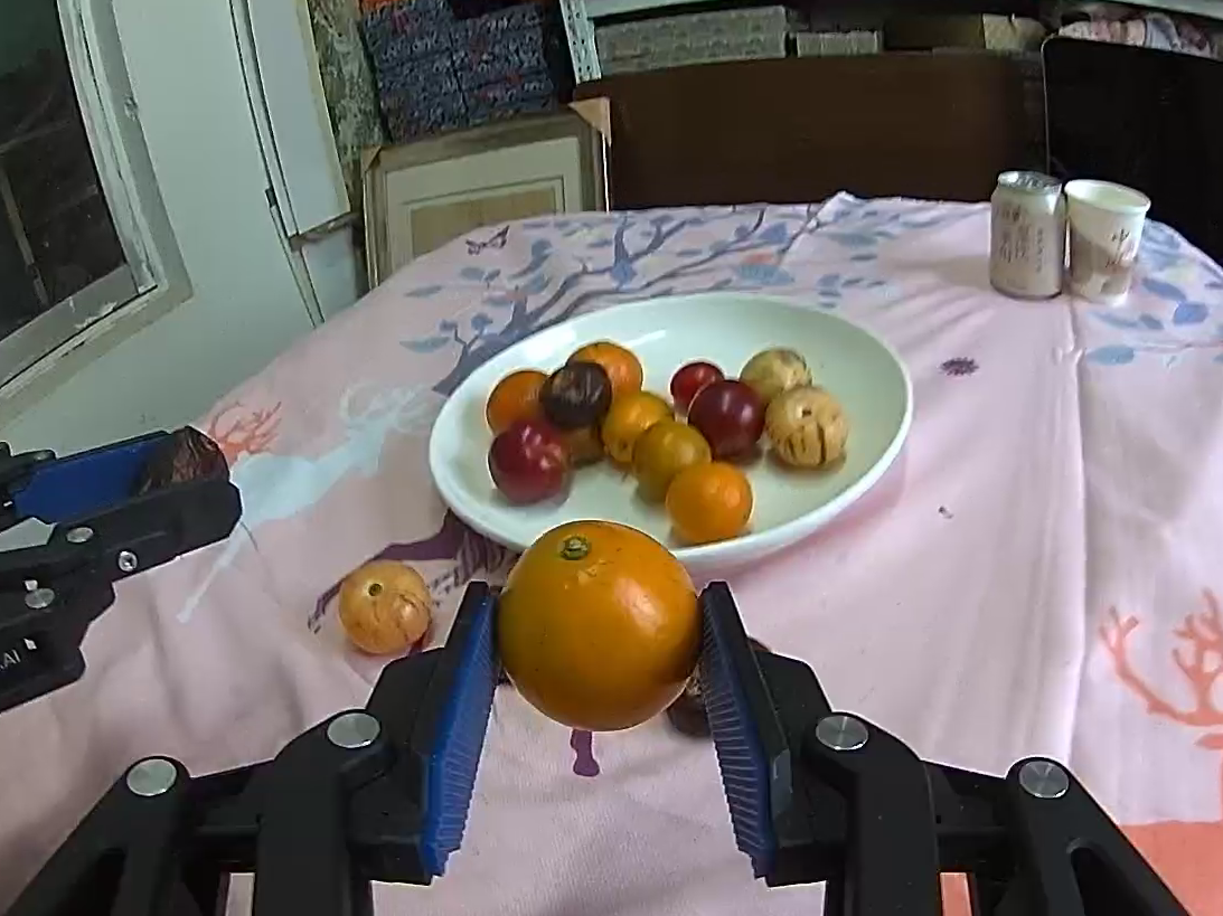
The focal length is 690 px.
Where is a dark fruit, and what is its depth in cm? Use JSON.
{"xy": [730, 415], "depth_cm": 32.9}
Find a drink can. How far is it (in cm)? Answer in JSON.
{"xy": [1028, 198], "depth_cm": 42.3}
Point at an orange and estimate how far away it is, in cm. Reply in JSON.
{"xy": [599, 632], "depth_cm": 10.3}
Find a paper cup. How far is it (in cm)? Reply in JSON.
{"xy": [1102, 208], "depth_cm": 38.5}
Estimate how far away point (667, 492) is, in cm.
29.9
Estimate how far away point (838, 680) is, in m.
0.23
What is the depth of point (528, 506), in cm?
34.2
